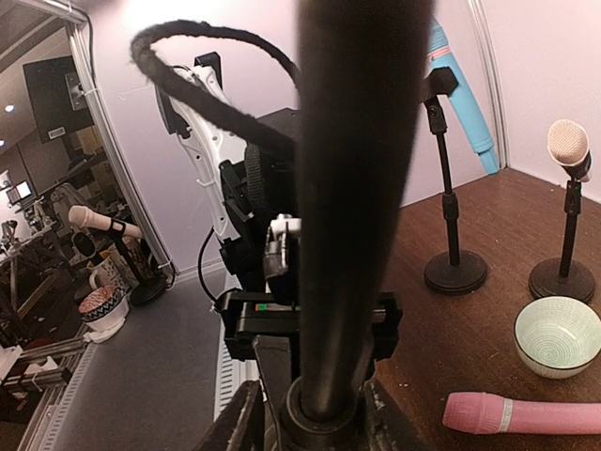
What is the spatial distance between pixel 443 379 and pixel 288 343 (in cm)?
28.3

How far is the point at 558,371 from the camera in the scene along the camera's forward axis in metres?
0.221

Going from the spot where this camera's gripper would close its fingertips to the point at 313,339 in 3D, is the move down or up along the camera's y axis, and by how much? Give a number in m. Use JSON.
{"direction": "up", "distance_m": 0.034}

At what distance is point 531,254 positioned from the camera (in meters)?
0.459

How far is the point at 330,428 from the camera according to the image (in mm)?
73

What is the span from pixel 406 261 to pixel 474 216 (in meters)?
0.209

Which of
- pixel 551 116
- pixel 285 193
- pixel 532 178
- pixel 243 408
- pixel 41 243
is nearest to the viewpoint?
pixel 243 408

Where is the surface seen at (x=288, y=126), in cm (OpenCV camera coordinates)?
(-1.0, -6.1, 19.5)

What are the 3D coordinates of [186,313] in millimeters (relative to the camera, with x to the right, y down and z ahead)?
(-253, 192, 628)

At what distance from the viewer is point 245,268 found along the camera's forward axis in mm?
560

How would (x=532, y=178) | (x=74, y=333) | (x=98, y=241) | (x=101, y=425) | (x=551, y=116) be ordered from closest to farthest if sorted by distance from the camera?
(x=101, y=425), (x=551, y=116), (x=532, y=178), (x=98, y=241), (x=74, y=333)

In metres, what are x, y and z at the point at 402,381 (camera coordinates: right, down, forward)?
(0.120, 0.196, 0.348)

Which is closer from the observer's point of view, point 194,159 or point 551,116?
point 194,159

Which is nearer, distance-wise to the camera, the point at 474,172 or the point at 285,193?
the point at 285,193

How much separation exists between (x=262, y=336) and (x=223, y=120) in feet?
0.355

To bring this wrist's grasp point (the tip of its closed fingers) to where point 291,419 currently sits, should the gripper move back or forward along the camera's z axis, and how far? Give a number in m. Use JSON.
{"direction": "back", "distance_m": 0.018}

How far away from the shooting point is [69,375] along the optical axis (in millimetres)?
499

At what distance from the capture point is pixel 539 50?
54.1cm

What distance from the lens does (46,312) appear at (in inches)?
108.20

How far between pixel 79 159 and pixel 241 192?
2.363ft

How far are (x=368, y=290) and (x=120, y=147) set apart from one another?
799mm

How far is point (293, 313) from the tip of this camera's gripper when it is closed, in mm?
70

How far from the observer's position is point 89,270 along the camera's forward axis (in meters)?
0.734

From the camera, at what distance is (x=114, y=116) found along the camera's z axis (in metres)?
0.640

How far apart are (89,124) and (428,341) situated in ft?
3.121

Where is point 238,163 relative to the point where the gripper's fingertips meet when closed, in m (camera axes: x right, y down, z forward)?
(-0.063, -0.111, 0.197)
